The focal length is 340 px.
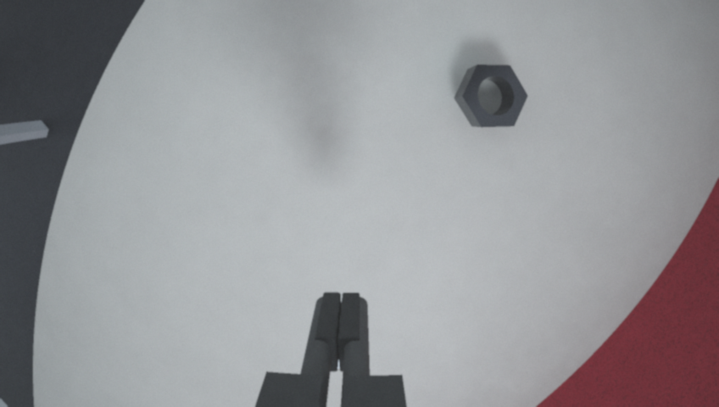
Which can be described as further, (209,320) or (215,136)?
(209,320)

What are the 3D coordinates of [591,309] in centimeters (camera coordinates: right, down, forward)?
(20.9, 9.6, 24.7)

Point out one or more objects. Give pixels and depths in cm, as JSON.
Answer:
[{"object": "nut", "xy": [507, 91], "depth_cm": 19.5}]

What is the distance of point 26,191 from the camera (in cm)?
115.0

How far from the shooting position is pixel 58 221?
0.24m

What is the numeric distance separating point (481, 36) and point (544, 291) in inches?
7.89

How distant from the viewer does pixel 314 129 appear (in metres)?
0.21

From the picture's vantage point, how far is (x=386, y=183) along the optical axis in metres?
0.22

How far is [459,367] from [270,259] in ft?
0.60

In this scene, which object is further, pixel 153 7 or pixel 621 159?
pixel 621 159

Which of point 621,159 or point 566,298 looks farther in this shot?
point 566,298

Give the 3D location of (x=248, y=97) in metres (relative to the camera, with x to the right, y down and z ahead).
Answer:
(-0.074, -0.071, 0.210)

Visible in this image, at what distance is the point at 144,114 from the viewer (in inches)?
8.38

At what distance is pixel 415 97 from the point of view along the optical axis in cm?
20.9

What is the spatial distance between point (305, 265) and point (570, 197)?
0.20 m

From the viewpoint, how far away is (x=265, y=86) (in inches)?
8.22

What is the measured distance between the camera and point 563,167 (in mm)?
217

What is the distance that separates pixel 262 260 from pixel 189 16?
0.613ft
